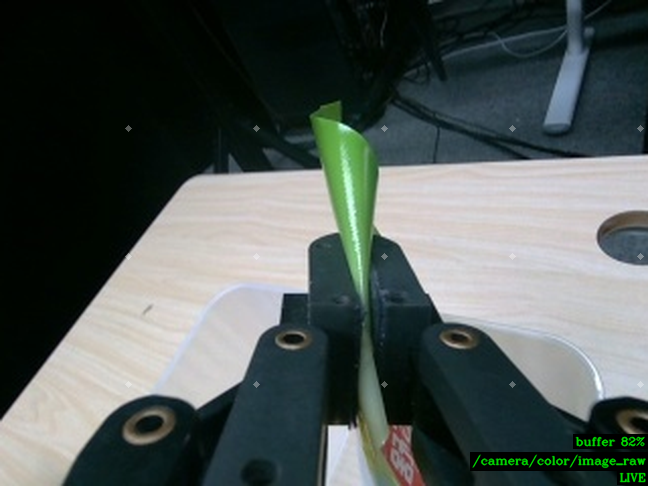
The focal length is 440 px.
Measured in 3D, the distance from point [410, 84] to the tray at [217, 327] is 71.1 inches.
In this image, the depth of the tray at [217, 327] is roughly 12.2 inches.
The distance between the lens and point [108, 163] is 47.5 inches.
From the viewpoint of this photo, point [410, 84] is 74.6 inches away.
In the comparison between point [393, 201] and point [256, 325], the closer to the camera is point [256, 325].
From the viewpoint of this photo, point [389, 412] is 3.2 inches away.
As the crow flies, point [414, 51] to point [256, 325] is 77.7 inches.
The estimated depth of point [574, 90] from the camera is 53.8 inches.
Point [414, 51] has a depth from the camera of 79.0 inches.
